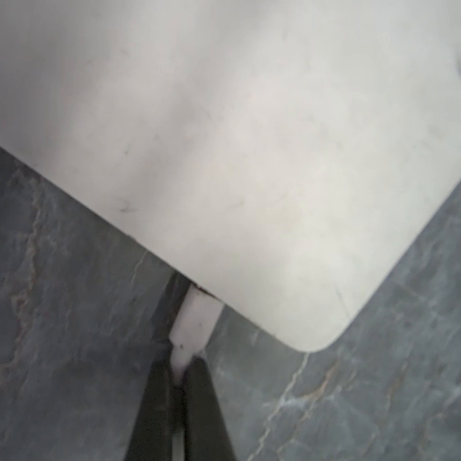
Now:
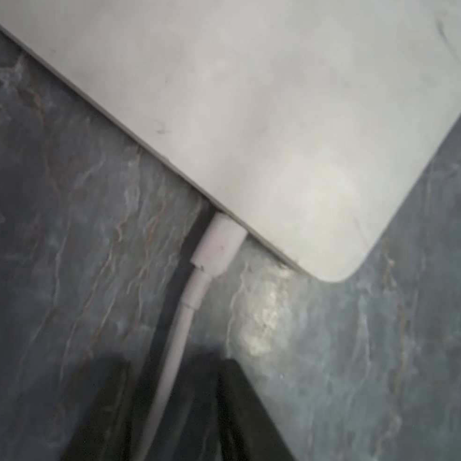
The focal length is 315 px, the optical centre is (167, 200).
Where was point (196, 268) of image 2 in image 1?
moved
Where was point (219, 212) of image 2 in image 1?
moved
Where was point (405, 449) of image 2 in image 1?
out of view
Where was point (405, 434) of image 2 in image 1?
out of view
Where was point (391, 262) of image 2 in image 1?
out of view
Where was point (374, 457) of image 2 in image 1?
[458, 385]
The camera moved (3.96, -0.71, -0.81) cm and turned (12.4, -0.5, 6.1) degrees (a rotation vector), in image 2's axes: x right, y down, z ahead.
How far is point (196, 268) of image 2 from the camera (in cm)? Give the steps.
Same point in image 1: it moved, so can't triangulate
Estimated depth ≈ 9.5 cm
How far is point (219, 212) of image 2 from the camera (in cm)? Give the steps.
Same point in image 1: it moved, so can't triangulate
Estimated depth ≈ 9.8 cm
